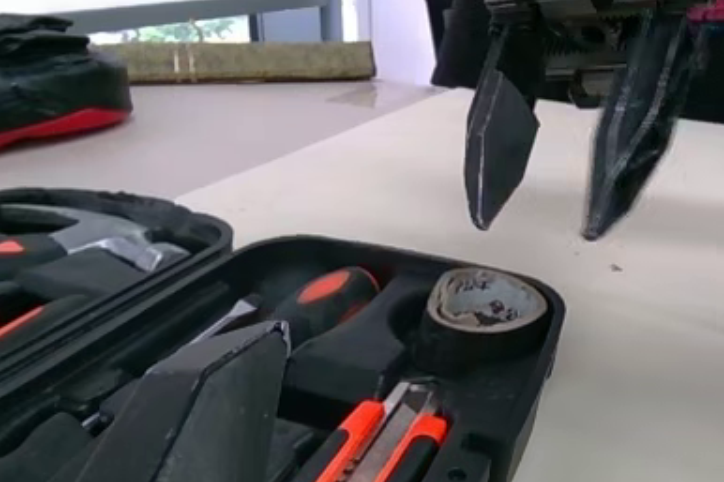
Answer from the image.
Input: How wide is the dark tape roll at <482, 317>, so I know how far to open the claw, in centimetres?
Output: 4.2 centimetres
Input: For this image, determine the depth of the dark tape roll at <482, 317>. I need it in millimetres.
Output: 261 millimetres
